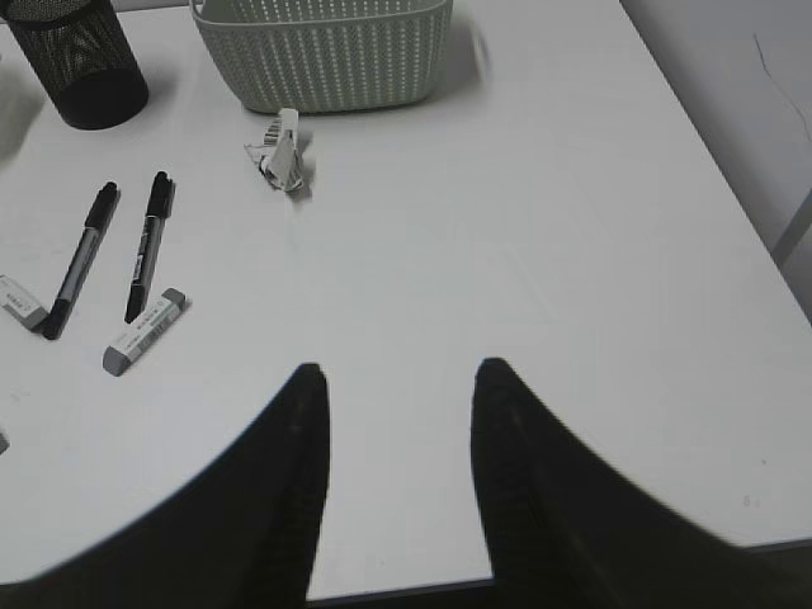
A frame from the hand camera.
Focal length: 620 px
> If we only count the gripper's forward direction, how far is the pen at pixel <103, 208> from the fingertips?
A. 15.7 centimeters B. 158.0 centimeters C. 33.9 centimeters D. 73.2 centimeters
C
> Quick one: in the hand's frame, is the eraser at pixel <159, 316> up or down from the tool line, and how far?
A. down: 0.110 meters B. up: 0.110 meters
A
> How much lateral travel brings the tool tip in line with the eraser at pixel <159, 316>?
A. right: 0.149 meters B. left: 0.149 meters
B
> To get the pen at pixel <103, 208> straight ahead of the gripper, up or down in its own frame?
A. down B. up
A
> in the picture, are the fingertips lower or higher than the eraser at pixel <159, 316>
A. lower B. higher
A
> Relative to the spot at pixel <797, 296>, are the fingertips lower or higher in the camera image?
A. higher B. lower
B
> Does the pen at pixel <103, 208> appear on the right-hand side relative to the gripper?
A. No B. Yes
A
